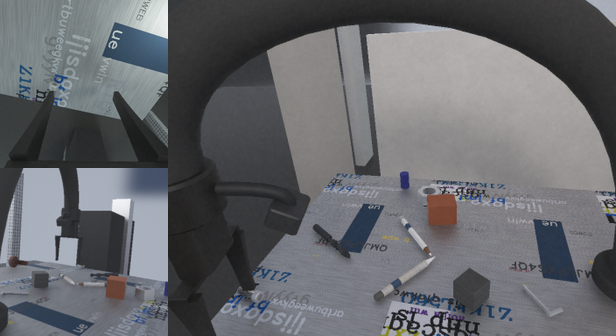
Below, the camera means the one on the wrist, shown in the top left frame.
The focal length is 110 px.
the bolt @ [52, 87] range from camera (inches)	6.1
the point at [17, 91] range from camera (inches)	6.8
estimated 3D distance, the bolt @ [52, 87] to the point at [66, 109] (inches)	45.1
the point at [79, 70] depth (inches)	6.4
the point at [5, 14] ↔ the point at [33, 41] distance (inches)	1.7
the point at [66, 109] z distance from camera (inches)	49.3
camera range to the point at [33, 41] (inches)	5.5
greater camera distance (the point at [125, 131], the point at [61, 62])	point at [125, 131]
